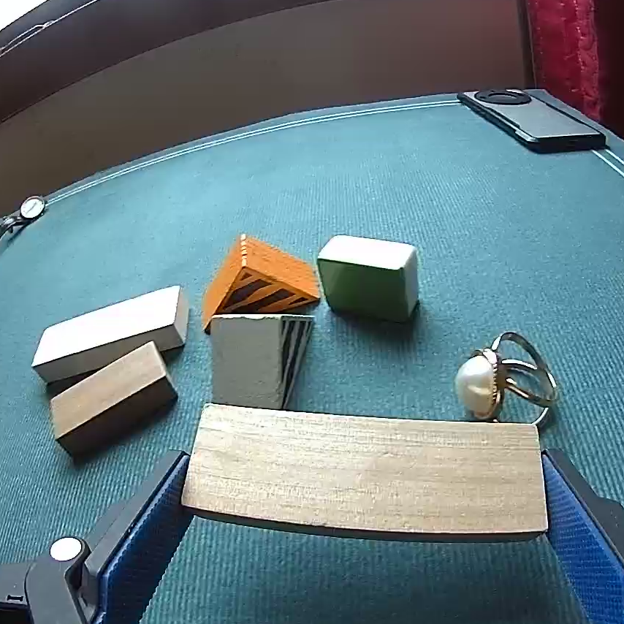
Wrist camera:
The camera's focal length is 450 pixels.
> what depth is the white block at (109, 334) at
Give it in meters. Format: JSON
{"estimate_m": 0.196}
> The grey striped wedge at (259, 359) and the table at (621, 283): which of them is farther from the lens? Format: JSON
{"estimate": "table"}
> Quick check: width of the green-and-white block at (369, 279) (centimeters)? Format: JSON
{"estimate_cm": 4.4}
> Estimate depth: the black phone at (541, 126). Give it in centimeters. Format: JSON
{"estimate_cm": 33.4}
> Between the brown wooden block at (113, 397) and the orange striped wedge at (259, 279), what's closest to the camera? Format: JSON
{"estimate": "brown wooden block"}
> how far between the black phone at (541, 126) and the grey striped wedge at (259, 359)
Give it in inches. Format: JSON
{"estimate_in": 12.3}
